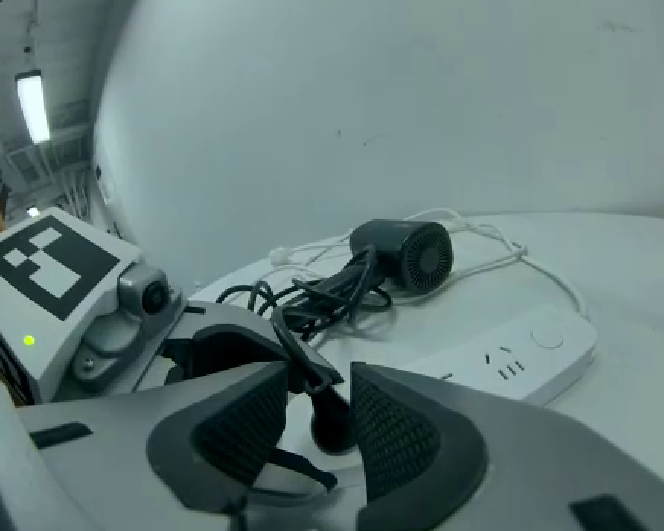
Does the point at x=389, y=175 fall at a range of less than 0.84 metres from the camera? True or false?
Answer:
true
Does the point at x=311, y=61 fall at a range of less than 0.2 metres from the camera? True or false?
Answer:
false
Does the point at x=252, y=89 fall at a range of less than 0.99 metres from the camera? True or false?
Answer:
true
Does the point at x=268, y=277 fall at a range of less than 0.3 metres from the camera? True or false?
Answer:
false
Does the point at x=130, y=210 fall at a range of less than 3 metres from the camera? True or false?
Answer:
true
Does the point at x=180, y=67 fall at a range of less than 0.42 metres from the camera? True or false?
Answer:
false
